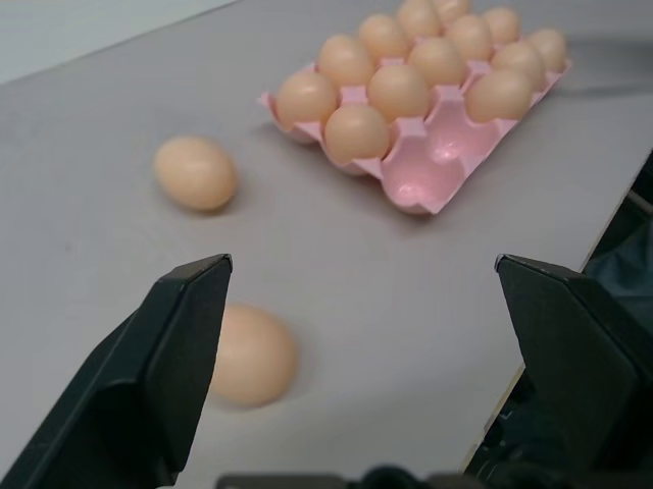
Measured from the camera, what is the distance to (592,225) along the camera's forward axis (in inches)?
9.72

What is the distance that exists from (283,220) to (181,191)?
0.187 feet

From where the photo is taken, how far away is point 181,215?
225mm

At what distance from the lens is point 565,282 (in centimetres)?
7.7

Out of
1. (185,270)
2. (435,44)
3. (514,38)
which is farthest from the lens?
(514,38)

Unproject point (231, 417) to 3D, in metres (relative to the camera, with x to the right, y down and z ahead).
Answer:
(-0.039, 0.071, 0.165)

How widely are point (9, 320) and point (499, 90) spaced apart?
29.5 centimetres

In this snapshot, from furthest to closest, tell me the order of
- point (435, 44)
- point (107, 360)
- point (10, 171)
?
1. point (435, 44)
2. point (10, 171)
3. point (107, 360)

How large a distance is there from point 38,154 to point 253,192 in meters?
0.134

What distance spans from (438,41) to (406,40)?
27 mm

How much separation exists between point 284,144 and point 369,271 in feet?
0.364

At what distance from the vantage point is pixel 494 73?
0.855 feet

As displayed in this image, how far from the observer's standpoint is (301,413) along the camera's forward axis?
16.8 cm

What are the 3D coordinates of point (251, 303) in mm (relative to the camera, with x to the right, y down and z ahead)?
(-37, 28, 196)

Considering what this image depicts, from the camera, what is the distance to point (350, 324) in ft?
0.635

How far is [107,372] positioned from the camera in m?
0.060

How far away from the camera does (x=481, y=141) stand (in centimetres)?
24.9

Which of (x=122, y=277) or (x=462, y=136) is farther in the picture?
(x=462, y=136)

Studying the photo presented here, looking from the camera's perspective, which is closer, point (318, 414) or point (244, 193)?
point (318, 414)

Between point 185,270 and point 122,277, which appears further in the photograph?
point 122,277

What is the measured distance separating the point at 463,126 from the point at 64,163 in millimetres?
251

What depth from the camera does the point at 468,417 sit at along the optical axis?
0.565 feet

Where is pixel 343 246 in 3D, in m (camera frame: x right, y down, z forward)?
(0.009, 0.000, 0.222)
